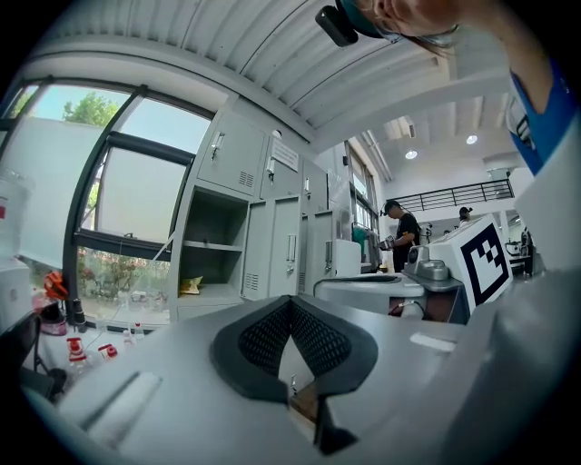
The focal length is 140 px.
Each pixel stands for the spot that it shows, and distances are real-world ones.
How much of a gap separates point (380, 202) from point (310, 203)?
6013 millimetres

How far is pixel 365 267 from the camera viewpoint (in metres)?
1.713

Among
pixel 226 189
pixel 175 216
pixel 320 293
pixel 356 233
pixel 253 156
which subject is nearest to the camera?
pixel 320 293

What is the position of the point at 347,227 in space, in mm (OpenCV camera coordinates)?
(588, -26, 1352)

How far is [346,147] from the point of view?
3.607 meters

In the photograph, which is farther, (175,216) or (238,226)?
(175,216)

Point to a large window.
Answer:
(119, 210)

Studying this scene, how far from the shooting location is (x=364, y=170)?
4919mm

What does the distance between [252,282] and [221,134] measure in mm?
692

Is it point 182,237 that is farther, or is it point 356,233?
point 356,233

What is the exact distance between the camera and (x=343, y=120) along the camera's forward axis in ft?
4.626

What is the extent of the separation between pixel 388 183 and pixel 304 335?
7493mm

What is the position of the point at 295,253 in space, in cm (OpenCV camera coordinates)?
(1.9, 8.3, 47.4)

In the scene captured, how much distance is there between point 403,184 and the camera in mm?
4739

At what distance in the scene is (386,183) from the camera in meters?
5.570

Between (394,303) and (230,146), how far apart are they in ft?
2.476

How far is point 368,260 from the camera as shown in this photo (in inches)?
91.96

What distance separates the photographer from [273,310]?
0.081 m
